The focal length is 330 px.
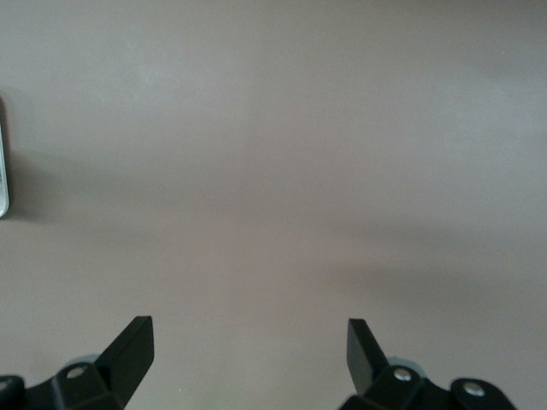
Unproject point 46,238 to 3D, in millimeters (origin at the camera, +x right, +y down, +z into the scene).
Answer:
(-401, 57, 574)

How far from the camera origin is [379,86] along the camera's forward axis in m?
0.494

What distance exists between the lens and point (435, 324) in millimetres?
574

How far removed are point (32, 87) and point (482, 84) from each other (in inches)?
27.30

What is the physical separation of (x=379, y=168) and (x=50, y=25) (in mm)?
549

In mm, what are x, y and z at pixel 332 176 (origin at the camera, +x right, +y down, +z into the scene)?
(89, -48, 527)

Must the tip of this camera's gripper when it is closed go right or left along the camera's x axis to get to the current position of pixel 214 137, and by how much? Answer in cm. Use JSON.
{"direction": "left", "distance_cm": 8.5}

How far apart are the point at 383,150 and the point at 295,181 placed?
0.145 m

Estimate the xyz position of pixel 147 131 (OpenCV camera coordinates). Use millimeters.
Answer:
(-204, -120, 525)

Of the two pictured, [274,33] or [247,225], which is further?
[247,225]

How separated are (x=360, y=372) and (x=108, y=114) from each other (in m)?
0.538

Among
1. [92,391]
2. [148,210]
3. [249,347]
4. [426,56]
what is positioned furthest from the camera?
[249,347]

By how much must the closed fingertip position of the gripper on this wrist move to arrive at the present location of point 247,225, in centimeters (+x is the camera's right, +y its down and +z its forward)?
(-3.6, -2.7, 38.7)

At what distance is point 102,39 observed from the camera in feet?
1.634

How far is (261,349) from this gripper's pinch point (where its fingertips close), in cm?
48.2

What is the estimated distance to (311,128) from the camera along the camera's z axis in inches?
20.16

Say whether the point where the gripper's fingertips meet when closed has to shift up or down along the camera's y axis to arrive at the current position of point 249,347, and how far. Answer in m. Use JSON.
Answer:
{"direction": "down", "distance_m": 0.198}

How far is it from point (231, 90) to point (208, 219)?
208 millimetres

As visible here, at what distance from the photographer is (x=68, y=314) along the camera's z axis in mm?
605

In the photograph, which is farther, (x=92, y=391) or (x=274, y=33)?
(x=274, y=33)

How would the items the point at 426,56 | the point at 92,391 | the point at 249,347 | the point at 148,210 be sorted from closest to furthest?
the point at 92,391
the point at 426,56
the point at 148,210
the point at 249,347

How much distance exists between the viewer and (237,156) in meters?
0.527

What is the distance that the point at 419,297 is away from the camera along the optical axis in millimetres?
565

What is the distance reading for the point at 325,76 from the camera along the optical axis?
1.622 ft

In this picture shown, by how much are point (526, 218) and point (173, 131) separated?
580 mm

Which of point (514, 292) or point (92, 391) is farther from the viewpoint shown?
point (514, 292)

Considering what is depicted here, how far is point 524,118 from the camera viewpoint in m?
0.494
